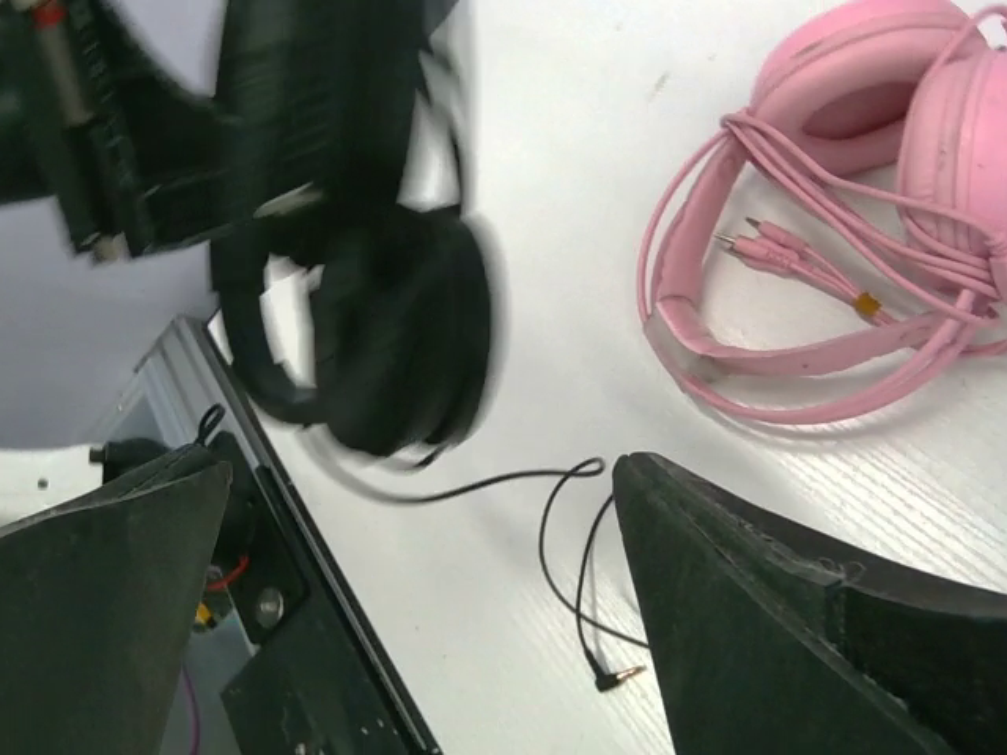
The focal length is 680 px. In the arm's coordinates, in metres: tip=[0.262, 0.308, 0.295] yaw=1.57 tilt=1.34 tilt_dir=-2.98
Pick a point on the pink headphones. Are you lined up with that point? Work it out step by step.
Pink headphones: at (977, 145)
Spot straight below the gripper: (726, 584)
Offset right in the picture ≈ 0.146 m
Offset up in the picture ≈ 0.150 m
Picture right, in the arm's axes = (cos(yaw), sin(yaw)) = (cos(1.57), sin(1.57)) = (0.001, 1.000)
Picture up, in the arm's axes = (-sin(yaw), cos(yaw)) = (-1.000, 0.001)
Move = offset right × picture right + offset up × picture up = 0.146 × (0.001, 1.000) + 0.150 × (-1.000, 0.001) = (-0.150, 0.146) m
Target = tip + move = (0.262, 0.308) + (-0.150, 0.146) = (0.112, 0.454) m
Distance to move = √((-0.150)² + 0.146²) = 0.209 m
Lined up (within 0.02 m)? 0.209 ≥ 0.02, so no
